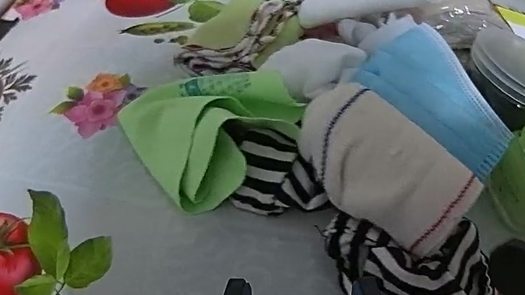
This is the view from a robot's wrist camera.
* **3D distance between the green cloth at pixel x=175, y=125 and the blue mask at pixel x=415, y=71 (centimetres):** 11.9
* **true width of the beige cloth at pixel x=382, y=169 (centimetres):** 4.7
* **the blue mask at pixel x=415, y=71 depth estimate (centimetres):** 19.3
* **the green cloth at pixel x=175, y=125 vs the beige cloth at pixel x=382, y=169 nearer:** beige cloth
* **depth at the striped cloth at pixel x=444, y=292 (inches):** 6.0
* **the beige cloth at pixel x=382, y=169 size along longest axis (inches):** 3.0
